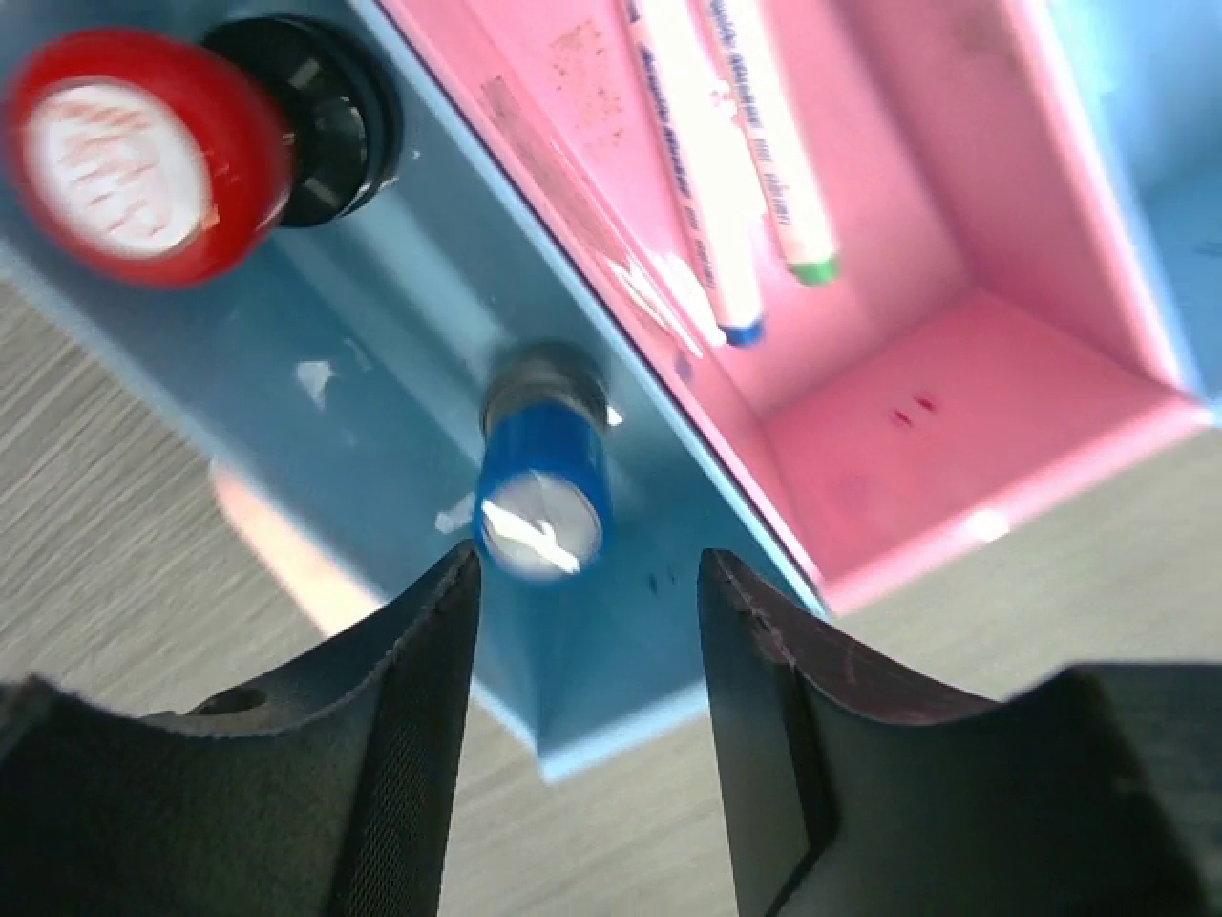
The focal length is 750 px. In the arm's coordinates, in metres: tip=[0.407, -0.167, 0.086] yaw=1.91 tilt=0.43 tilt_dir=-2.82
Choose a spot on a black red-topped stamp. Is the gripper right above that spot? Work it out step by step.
Black red-topped stamp: at (144, 144)
Spot straight below the gripper: (595, 551)
Gap right in the picture ≈ -0.062 m
Gap up in the picture ≈ 0.076 m
Picture right, in the arm's axes = (cos(yaw), sin(yaw)) = (cos(1.91), sin(1.91)) = (-0.333, 0.943)
Picture up, in the arm's axes = (-sin(yaw), cos(yaw)) = (-0.943, -0.333)
Move = gap right × picture right + gap up × picture up = -0.062 × (-0.333, 0.943) + 0.076 × (-0.943, -0.333) = (-0.051, -0.084) m
Target = tip + move = (0.407, -0.167) + (-0.051, -0.084) = (0.356, -0.251) m
Length of the move = √((-0.051)² + (-0.084)²) = 0.098 m
Lined up (within 0.02 m)? 0.098 ≥ 0.02, so no
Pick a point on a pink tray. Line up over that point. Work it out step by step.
Pink tray: at (955, 383)
Spot straight below the gripper: (595, 551)
Gap right in the picture ≈ 0.085 m
Gap up in the picture ≈ 0.022 m
Picture right, in the arm's axes = (cos(yaw), sin(yaw)) = (cos(1.91), sin(1.91)) = (-0.333, 0.943)
Picture up, in the arm's axes = (-sin(yaw), cos(yaw)) = (-0.943, -0.333)
Move = gap right × picture right + gap up × picture up = 0.085 × (-0.333, 0.943) + 0.022 × (-0.943, -0.333) = (-0.049, 0.073) m
Target = tip + move = (0.407, -0.167) + (-0.049, 0.073) = (0.358, -0.094) m
Length of the move = √((-0.049)² + 0.073²) = 0.088 m
Lined up already (within 0.02 m)? 0.088 ≥ 0.02, so no
